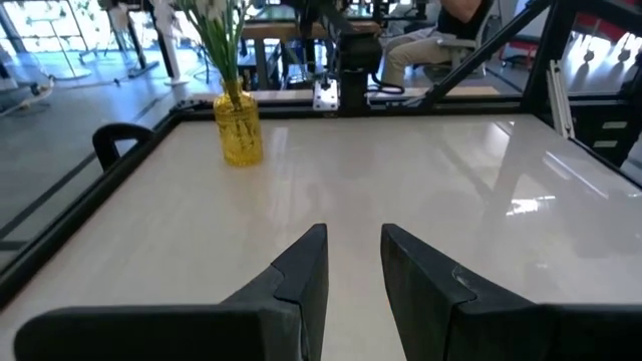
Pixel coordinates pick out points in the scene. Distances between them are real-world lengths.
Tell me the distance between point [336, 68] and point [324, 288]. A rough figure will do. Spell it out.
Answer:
fifty-eight centimetres
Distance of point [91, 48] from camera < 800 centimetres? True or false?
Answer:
true
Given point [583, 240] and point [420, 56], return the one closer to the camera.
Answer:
point [583, 240]
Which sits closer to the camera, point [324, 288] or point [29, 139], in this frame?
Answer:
point [324, 288]
